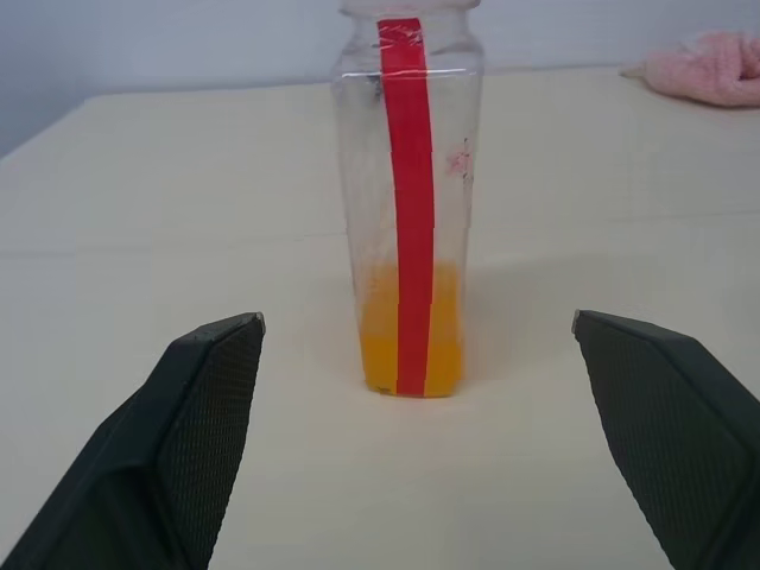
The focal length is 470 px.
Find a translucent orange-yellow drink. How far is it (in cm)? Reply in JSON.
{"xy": [378, 327], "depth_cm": 18.0}
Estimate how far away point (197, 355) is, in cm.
7.3
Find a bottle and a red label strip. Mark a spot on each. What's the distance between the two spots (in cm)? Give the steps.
Bottle: at (407, 76), depth ≈ 12.7 cm
Red label strip: at (401, 48), depth ≈ 12.8 cm
Gap in the image plane ≈ 0.8 cm
Depth gap = 12.8 - 12.7 = 0.1 cm
Total distance = sqrt(gap in the image plane^2 + depth gap^2) = sqrt(0.8^2 + 0.1^2) = 0.8 cm
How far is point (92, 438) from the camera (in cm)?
6.2
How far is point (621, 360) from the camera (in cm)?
8.4
